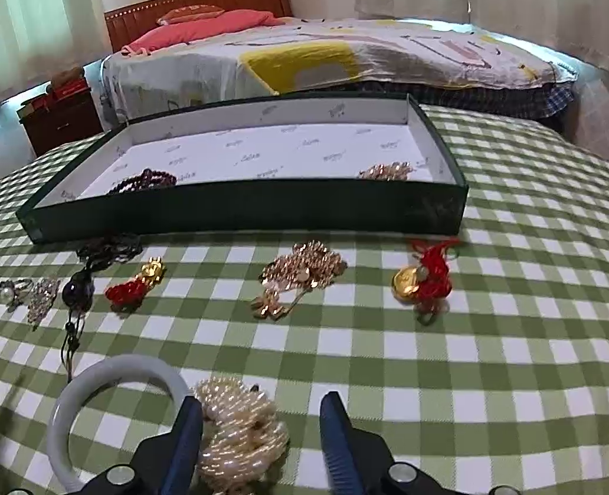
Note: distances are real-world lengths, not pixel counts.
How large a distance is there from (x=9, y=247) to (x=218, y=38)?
1.869m

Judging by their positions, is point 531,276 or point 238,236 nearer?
point 531,276

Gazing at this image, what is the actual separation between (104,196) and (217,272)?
0.100 metres

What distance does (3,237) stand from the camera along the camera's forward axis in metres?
0.277

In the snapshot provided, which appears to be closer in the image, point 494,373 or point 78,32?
point 494,373

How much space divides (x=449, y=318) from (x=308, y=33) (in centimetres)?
92.7

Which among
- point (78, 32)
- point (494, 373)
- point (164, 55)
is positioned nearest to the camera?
point (494, 373)

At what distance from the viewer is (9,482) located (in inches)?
3.65

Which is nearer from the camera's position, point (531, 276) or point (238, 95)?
point (531, 276)

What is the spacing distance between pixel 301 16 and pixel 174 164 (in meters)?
2.740

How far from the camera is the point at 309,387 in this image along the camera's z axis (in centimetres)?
13.5

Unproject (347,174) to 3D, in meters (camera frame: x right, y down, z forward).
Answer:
(0.034, -0.057, 0.276)

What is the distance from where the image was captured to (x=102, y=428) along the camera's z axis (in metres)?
0.120

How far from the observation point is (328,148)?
1.052 feet

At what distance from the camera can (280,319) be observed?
0.165 m

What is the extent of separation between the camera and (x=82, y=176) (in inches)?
12.47

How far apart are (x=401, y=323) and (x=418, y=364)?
2.3cm

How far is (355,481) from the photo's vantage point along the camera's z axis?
0.070 m

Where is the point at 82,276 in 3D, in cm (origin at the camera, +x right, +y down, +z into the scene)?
(-13.3, 1.3, 18.9)

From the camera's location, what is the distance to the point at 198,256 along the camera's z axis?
209mm

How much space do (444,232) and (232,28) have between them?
7.141 feet

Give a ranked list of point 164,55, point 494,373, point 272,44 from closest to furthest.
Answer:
1. point 494,373
2. point 272,44
3. point 164,55

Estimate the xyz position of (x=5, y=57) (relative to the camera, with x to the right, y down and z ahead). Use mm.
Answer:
(-1753, -1343, 1450)
